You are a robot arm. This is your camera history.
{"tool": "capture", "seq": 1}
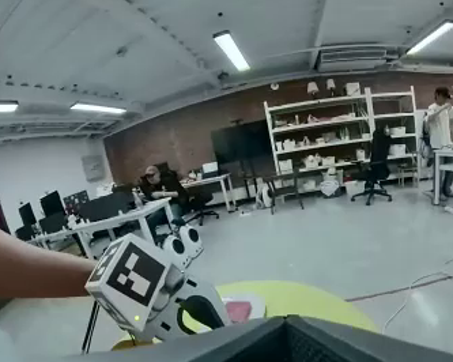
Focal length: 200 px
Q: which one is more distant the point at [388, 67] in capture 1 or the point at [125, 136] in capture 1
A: The point at [125, 136] in capture 1.
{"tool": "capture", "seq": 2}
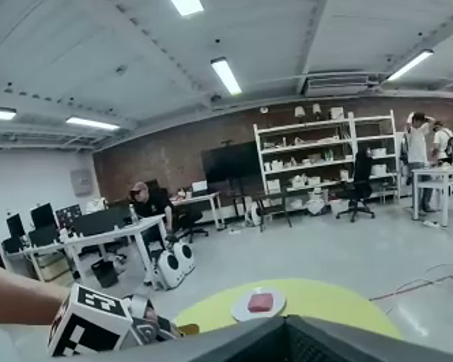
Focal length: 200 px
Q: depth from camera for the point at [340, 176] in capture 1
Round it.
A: 3.6 m.
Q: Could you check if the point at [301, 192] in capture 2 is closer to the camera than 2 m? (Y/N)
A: N.
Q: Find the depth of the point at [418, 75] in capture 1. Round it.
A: 3.1 m.
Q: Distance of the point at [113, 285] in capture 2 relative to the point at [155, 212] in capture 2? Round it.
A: 1.2 m.
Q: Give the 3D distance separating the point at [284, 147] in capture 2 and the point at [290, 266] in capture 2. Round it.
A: 2.6 m.
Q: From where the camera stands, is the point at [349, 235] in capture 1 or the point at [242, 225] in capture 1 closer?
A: The point at [349, 235] in capture 1.
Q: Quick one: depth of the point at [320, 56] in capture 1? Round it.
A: 3.3 m.
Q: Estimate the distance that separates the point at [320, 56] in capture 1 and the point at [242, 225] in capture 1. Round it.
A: 3.3 m.
